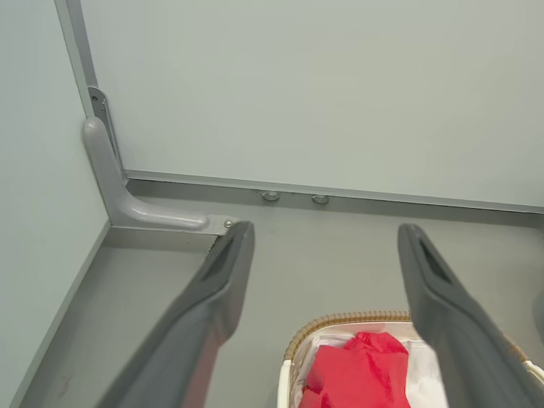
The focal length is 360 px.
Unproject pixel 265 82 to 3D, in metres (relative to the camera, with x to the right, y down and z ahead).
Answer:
(-0.009, -0.192, 0.582)

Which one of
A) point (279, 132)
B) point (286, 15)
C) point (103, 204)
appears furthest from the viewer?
point (279, 132)

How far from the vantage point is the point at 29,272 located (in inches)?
16.06

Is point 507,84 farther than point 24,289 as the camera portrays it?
Yes

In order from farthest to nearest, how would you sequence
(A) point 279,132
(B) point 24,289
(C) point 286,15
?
(A) point 279,132 > (C) point 286,15 > (B) point 24,289

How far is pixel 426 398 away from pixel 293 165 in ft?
1.429

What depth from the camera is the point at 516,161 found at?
654 millimetres

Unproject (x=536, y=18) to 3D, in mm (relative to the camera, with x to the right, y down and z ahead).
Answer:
(393, -279, 495)

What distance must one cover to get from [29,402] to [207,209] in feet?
1.346

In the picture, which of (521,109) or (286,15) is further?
(521,109)

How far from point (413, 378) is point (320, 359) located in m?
0.183

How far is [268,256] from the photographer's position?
2.191ft

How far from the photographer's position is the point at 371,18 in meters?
0.512

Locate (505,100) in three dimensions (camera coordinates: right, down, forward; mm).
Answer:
(400, -179, 579)

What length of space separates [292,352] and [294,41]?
42.9 centimetres

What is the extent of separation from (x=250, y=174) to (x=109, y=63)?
284 millimetres

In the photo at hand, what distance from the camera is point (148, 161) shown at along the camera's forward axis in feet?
2.245

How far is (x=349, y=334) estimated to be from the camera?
0.421m

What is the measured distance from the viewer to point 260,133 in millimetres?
640

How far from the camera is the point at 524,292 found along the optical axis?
0.637 meters

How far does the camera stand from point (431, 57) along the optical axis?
1.778 feet

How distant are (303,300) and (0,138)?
449 mm
